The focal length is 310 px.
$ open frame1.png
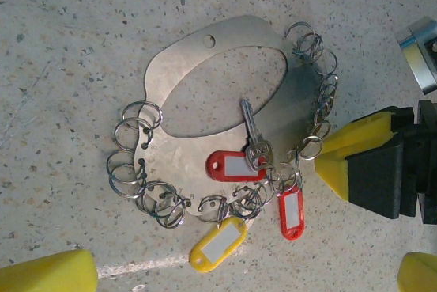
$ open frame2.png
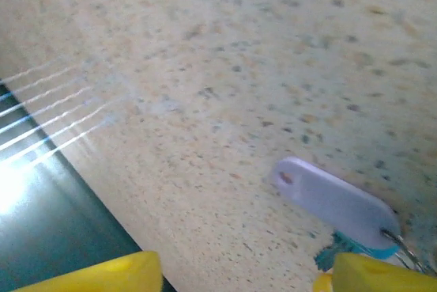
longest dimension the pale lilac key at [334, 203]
1.7 inches

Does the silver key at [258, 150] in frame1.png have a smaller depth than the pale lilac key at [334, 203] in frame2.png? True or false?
false

